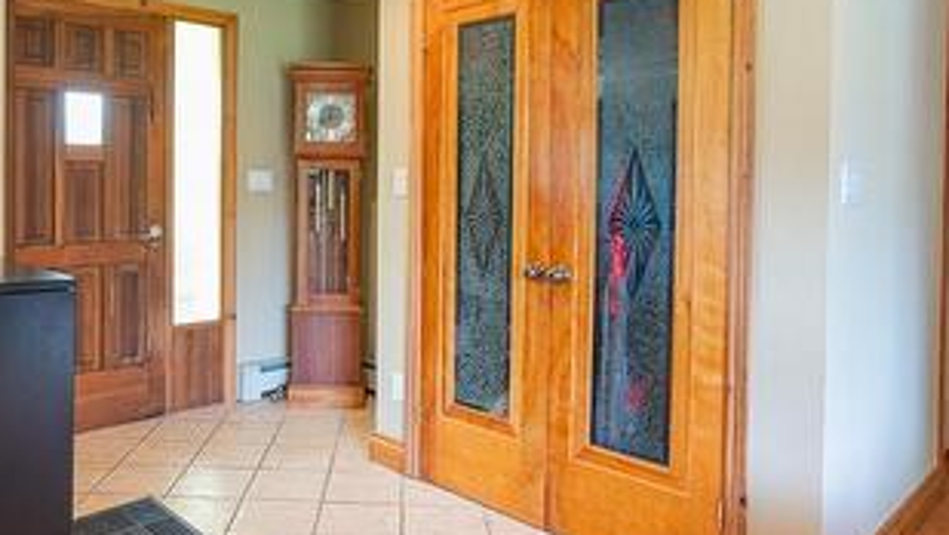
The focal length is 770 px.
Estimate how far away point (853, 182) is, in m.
2.111
